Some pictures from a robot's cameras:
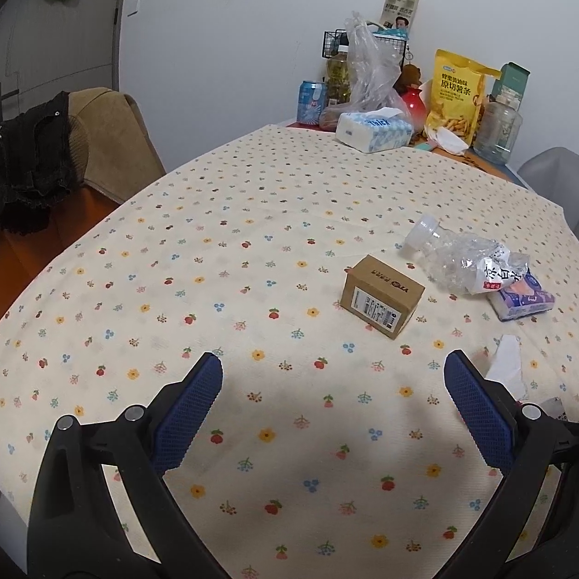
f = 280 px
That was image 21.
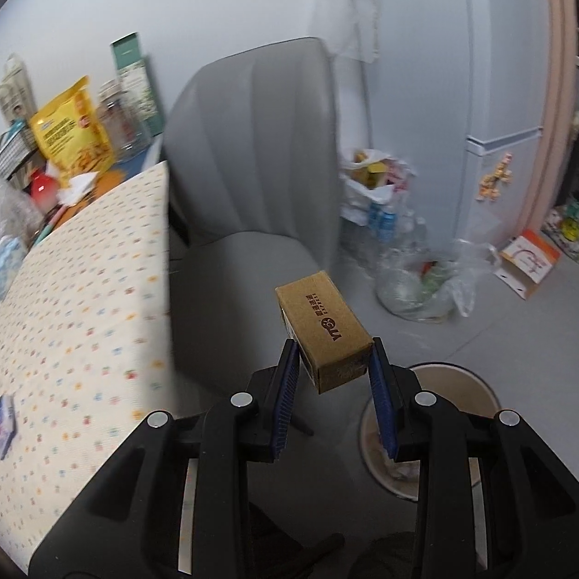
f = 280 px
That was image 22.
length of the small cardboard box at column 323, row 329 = 0.052 m
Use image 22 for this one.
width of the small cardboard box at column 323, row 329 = 0.026 m
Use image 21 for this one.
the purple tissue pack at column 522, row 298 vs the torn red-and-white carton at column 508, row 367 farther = the purple tissue pack
